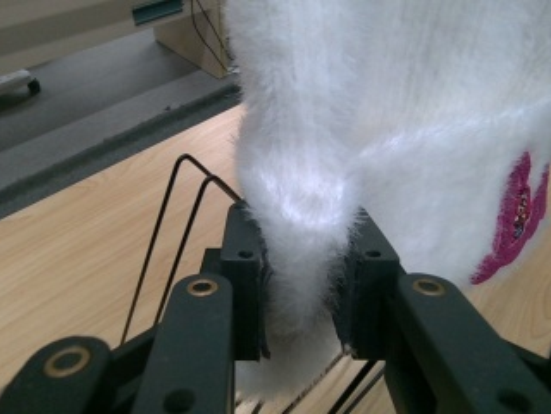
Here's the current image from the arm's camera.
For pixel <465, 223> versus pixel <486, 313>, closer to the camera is pixel <465, 223>.
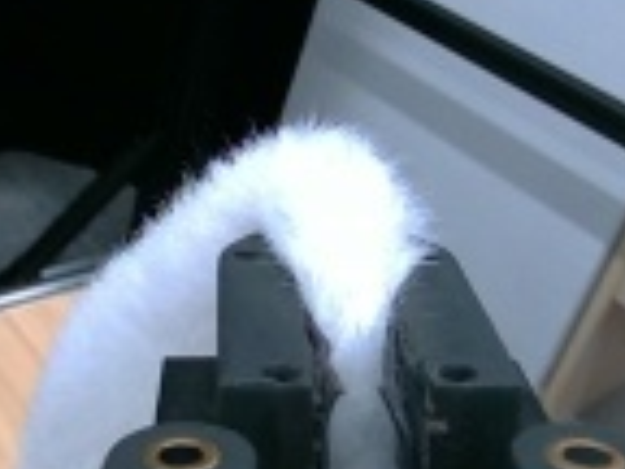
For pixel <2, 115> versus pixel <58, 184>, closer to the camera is pixel <2, 115>.
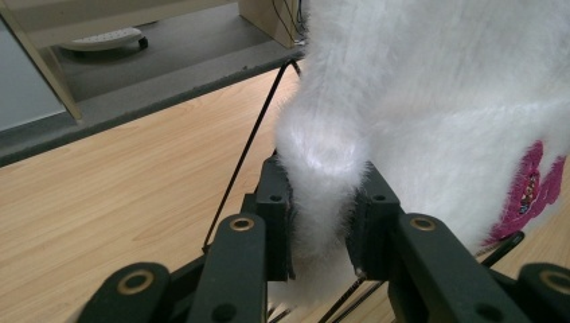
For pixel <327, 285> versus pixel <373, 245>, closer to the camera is pixel <373, 245>.
